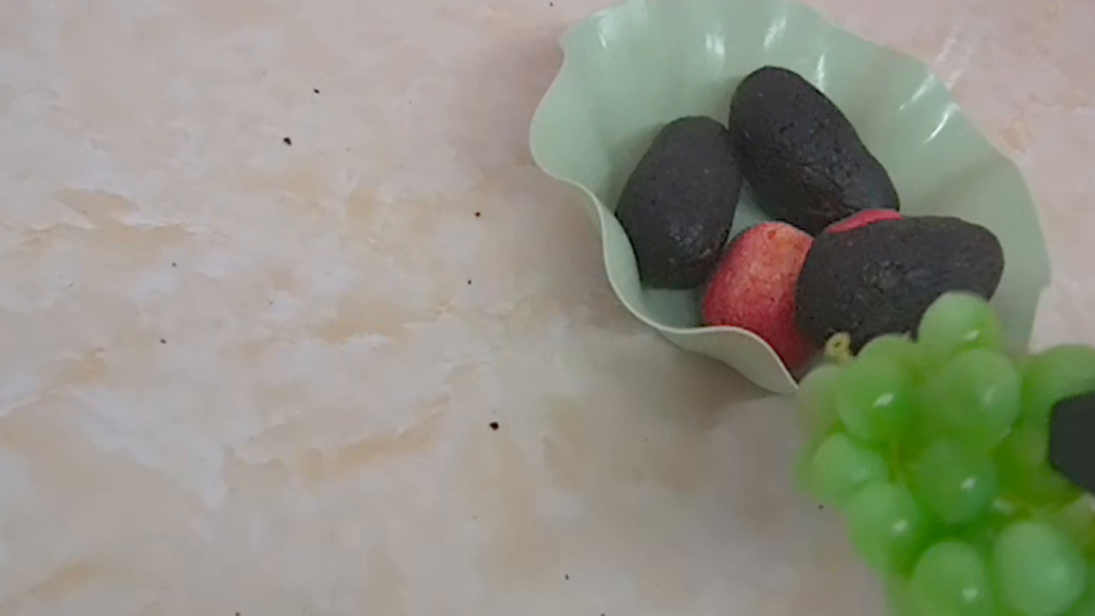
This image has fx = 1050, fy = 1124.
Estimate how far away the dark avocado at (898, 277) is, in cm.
40.8
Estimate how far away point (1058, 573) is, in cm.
22.8
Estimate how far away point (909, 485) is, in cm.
25.7
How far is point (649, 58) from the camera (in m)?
0.478
